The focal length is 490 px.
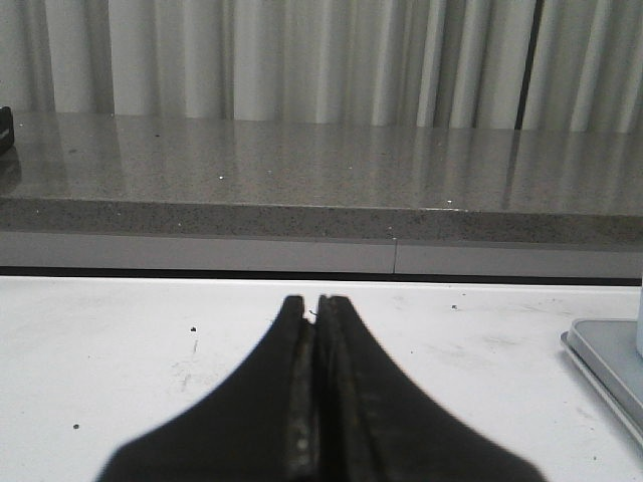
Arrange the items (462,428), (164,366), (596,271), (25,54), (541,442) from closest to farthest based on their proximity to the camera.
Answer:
1. (462,428)
2. (541,442)
3. (164,366)
4. (596,271)
5. (25,54)

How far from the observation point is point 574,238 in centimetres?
58.3

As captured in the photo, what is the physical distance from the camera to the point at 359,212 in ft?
1.869

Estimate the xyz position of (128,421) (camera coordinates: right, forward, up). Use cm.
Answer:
(-14.4, 36.7, -15.0)

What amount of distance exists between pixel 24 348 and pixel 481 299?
46.7 centimetres

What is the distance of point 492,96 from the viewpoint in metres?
1.181

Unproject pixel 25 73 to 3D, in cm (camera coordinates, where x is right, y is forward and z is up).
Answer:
(-65.3, 109.3, 31.9)

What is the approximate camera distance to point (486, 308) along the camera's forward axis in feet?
1.798

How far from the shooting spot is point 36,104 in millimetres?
1131

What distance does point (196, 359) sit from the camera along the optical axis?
1.445ft

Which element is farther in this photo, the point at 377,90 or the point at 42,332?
the point at 377,90

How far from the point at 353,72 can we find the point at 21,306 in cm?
86.8

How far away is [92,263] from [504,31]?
99.2 cm

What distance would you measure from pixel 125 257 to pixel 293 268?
0.660 ft

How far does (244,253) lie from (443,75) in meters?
0.788

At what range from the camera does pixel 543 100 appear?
1.175m

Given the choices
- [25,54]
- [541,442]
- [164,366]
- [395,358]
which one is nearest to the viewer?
[541,442]

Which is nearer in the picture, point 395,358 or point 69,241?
point 395,358

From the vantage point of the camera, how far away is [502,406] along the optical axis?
1.306ft

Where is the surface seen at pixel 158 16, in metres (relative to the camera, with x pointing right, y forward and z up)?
(-0.359, 1.087, 0.442)

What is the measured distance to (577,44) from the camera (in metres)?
1.142

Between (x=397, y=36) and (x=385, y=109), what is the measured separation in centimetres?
16.2

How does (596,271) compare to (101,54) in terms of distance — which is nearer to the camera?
(596,271)
